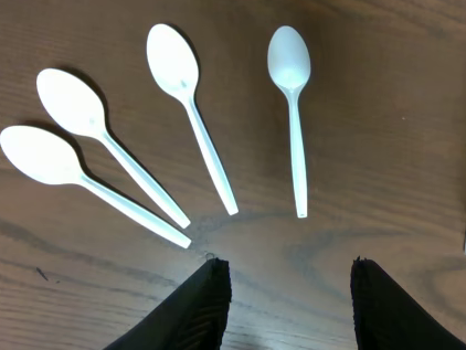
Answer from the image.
In the camera's view, which way, left or right, should the white handle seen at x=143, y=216 be pushed to move it toward the gripper? -> Right.
Measured horizontally, which side edge of the photo is a shorter distance from the white handle: right or left? -> Left.
